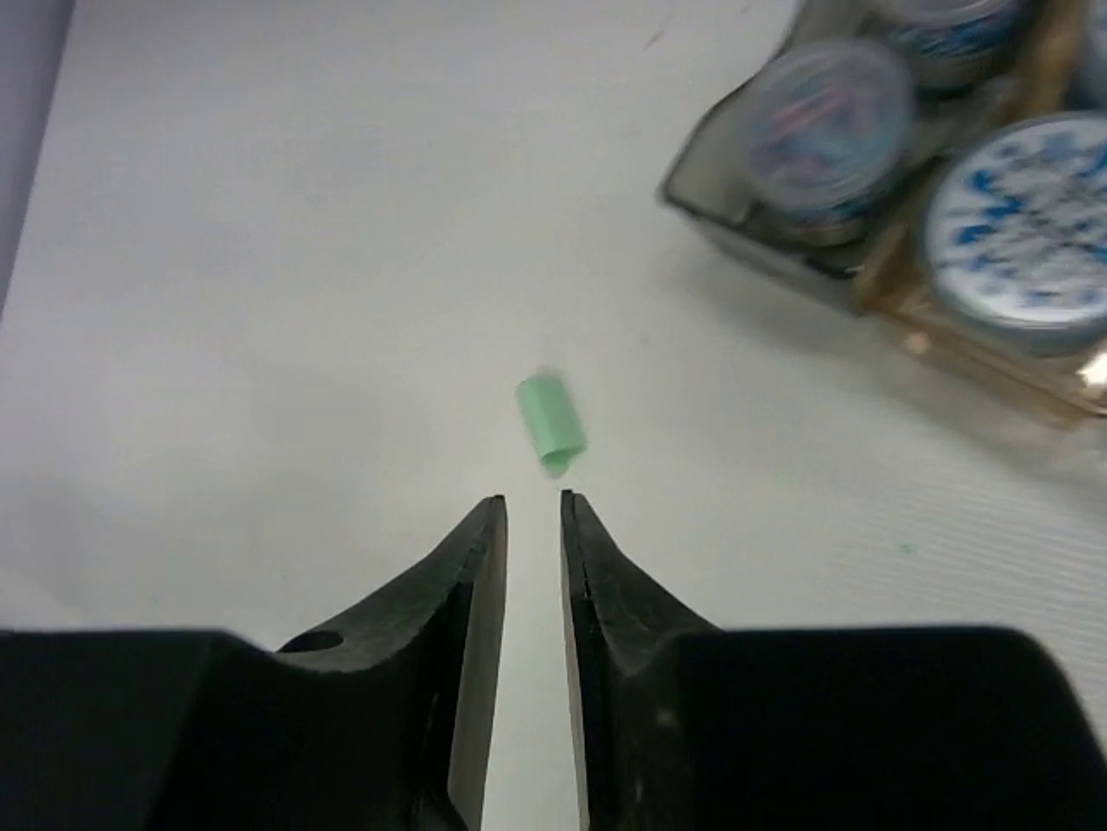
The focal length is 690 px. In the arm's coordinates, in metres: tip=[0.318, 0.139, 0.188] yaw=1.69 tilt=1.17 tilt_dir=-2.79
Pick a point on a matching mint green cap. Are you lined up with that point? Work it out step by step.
Matching mint green cap: at (547, 411)
Going straight down, the gripper lands at: (738, 543)
Error right in the image ≈ -0.083 m
Error up in the image ≈ 0.065 m
Image right, in the arm's axes = (cos(yaw), sin(yaw)) = (cos(1.69), sin(1.69)) = (-0.119, 0.993)
Image up, in the arm's axes = (-sin(yaw), cos(yaw)) = (-0.993, -0.119)
Move = error right × image right + error up × image up = -0.083 × (-0.119, 0.993) + 0.065 × (-0.993, -0.119) = (-0.055, -0.090) m
New position = tip + move = (0.318, 0.139) + (-0.055, -0.090) = (0.263, 0.049) m
Distance to move = √((-0.055)² + (-0.090)²) = 0.105 m
Lined up (within 0.02 m)? 0.105 ≥ 0.02, so no
